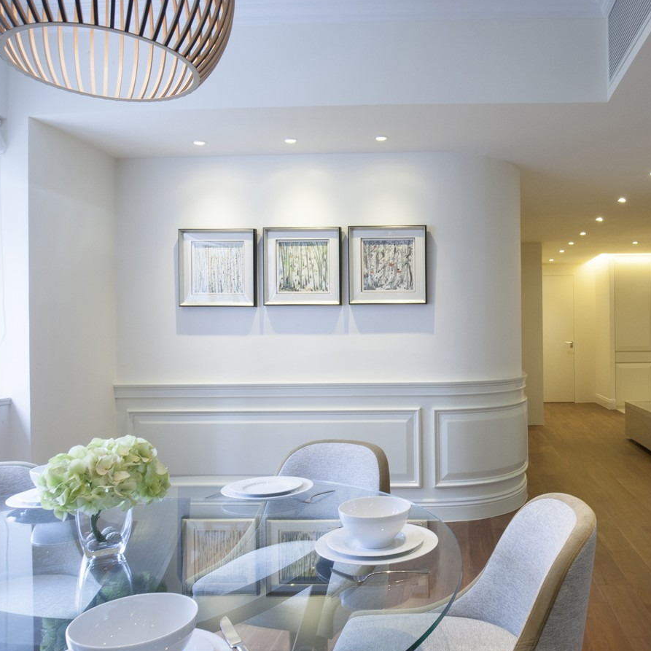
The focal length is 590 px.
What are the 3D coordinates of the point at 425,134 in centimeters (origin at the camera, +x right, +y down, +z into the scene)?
(62, -117, 359)

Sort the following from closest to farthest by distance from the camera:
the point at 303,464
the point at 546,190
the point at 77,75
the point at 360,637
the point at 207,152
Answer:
the point at 360,637, the point at 77,75, the point at 303,464, the point at 207,152, the point at 546,190

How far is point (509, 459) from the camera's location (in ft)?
13.4

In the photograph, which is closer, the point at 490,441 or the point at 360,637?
the point at 360,637

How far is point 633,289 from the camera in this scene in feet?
28.0

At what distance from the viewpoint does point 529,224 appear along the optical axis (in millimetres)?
6349

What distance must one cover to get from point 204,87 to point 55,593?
2732mm

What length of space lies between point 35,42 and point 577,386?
9.77 meters

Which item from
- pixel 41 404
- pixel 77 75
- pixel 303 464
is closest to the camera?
pixel 77 75

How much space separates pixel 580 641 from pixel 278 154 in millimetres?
3545

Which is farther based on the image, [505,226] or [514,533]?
[505,226]

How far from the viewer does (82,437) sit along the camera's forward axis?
3.80m

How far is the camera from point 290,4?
3.16 metres

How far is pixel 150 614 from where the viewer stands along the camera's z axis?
3.18 ft

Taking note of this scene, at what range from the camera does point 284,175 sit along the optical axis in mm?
4089

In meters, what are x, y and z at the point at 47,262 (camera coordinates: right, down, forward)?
(-1.58, -0.36, 3.51)

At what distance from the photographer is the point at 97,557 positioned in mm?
1406

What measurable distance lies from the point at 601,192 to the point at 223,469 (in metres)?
3.83

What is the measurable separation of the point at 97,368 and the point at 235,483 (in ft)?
7.44

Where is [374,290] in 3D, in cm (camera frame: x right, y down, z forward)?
(34, -24, 399)

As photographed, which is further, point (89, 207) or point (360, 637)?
point (89, 207)

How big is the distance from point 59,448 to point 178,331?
3.47 feet

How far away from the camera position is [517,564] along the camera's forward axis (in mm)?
1463
